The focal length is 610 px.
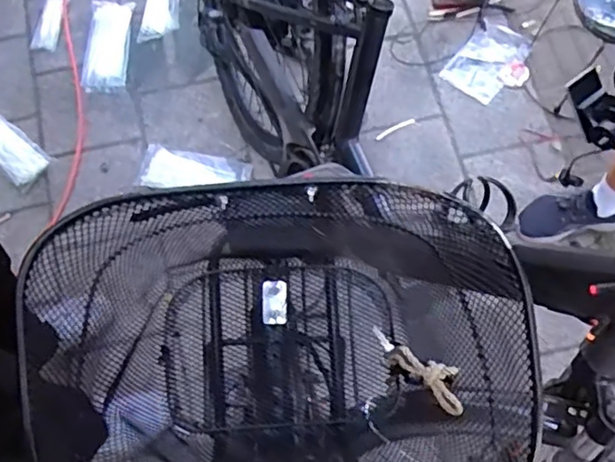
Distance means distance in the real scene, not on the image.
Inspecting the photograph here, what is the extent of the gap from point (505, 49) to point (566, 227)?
1.632ft

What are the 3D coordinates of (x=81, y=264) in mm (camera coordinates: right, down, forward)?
(-173, 26, 466)

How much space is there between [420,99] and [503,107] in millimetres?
208

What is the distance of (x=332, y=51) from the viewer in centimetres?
103.8

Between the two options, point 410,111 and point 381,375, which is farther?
point 410,111

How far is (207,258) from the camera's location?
0.64 m

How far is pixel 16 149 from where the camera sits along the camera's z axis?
1483 millimetres

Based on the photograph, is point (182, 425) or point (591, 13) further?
point (591, 13)

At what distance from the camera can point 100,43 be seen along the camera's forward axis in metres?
1.64

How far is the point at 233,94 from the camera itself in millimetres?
1500

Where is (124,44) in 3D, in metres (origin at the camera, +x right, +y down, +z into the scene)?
(-0.494, -0.501, 1.664)

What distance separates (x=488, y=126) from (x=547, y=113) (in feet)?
0.48

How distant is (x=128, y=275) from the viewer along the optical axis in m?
0.53

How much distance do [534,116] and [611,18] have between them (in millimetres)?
284

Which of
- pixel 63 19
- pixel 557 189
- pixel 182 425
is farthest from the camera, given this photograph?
pixel 63 19

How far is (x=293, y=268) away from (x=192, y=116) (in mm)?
1016

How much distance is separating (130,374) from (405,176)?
40.78 inches

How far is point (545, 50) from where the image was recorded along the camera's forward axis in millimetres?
1578

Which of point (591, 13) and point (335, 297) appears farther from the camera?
point (591, 13)

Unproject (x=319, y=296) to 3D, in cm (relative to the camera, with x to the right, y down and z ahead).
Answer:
(1.2, 7.1, 66.4)

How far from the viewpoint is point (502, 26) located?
5.306 feet

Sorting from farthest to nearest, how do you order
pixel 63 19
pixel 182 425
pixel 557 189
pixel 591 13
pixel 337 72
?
pixel 63 19 > pixel 557 189 > pixel 591 13 > pixel 337 72 > pixel 182 425

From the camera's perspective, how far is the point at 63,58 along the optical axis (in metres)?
1.68
